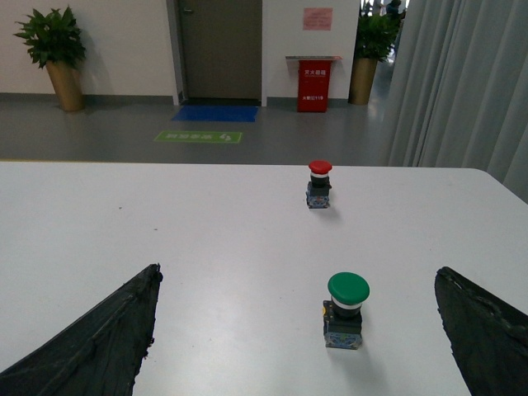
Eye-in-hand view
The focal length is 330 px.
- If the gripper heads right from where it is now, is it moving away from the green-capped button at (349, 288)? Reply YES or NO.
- NO
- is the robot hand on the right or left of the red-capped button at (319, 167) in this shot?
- left
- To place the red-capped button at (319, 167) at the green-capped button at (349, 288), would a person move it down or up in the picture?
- down
